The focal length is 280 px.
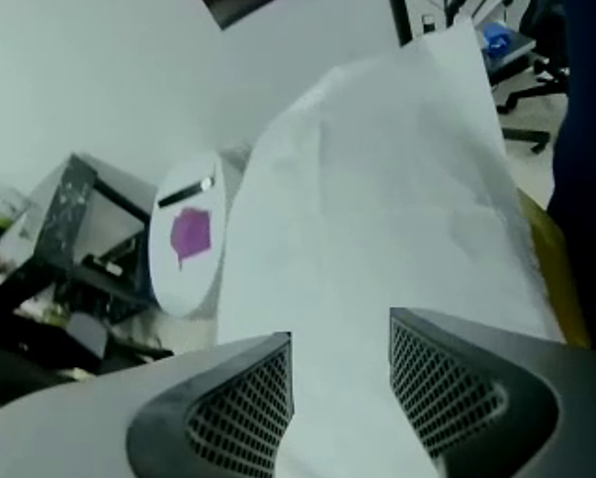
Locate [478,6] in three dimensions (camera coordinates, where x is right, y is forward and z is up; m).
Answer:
(0.259, 0.270, 0.331)

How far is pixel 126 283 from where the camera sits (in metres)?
1.275

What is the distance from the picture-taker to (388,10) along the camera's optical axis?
844 millimetres

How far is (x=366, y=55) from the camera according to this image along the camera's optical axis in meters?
1.000

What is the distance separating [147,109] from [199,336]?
3.552 feet

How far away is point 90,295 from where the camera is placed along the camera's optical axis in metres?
1.405

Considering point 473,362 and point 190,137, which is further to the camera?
point 190,137

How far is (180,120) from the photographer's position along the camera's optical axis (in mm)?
1081

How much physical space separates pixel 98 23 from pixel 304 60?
2.545ft

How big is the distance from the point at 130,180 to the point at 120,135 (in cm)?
25.1

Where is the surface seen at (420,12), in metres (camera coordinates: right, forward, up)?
(0.488, 0.849, 0.918)

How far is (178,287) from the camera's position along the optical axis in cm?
98.5

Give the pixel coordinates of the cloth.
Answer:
[372,212]

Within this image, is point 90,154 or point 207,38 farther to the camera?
point 90,154

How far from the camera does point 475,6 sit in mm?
275

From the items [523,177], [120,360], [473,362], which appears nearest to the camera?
[473,362]

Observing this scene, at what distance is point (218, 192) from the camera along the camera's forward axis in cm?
104.8

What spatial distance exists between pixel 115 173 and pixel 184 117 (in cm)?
45.3
